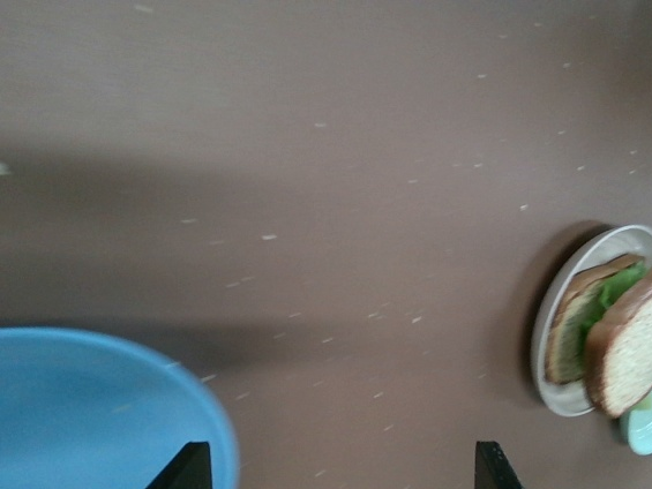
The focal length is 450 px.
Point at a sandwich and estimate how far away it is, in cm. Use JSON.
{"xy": [630, 335], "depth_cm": 36.8}
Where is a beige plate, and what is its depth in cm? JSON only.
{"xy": [564, 399], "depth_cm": 45.7}
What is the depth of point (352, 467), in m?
0.349
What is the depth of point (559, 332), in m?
0.395
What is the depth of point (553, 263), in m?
0.404
